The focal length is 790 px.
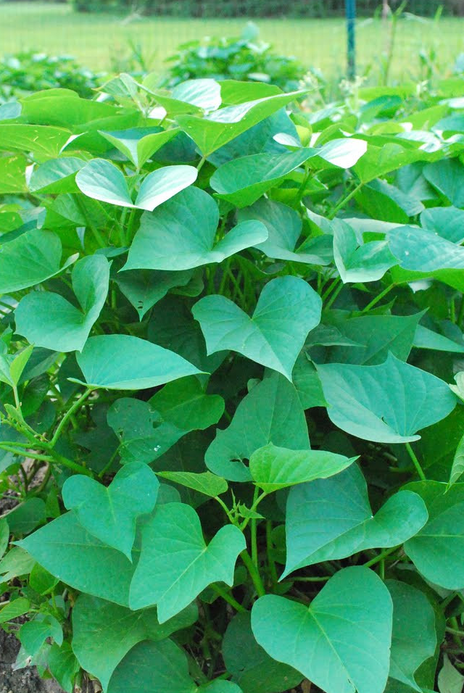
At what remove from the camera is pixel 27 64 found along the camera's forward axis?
4577 millimetres

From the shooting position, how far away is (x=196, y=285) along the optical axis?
0.93m

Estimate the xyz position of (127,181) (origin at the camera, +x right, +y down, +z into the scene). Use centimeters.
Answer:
(-12, -19, 89)

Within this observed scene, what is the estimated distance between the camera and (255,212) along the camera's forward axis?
3.11 ft

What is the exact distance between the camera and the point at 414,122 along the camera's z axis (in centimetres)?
144

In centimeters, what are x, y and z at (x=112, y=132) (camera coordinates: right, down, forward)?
(-15, -27, 99)

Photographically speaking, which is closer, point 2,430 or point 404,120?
point 2,430

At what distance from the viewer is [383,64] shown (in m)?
3.09

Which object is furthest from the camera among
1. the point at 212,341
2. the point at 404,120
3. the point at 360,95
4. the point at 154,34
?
the point at 154,34

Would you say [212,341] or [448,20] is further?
[448,20]

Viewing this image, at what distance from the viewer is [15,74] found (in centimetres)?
420

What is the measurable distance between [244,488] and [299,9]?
17.1m

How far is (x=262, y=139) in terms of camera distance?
1.04 meters

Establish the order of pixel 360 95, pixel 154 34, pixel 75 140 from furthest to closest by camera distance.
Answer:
1. pixel 154 34
2. pixel 360 95
3. pixel 75 140

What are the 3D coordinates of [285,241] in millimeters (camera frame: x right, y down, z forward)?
(64, -127, 947)

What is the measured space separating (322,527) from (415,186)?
2.15 feet

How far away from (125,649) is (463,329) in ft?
2.14

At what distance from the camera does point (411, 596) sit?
88 centimetres

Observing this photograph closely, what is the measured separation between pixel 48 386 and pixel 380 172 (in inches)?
20.0

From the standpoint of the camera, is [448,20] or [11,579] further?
[448,20]

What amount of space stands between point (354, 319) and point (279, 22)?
1405 cm

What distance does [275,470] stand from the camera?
755mm

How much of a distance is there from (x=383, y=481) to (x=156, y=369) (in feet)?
1.38
